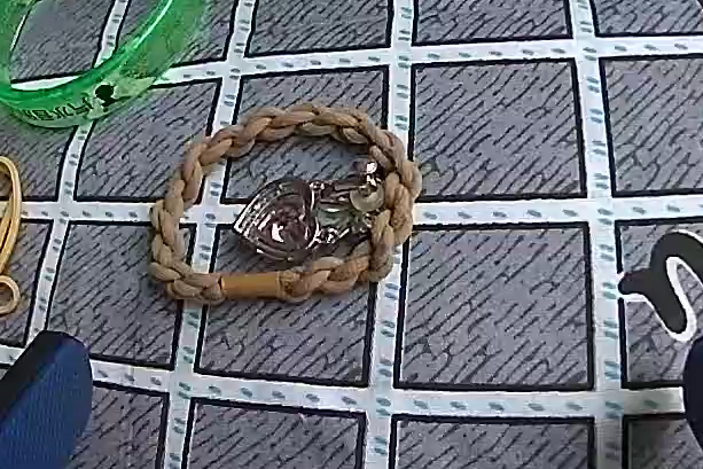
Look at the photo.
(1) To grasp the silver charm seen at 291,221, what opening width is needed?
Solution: 1.7cm
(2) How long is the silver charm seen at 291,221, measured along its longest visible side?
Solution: 3.3cm
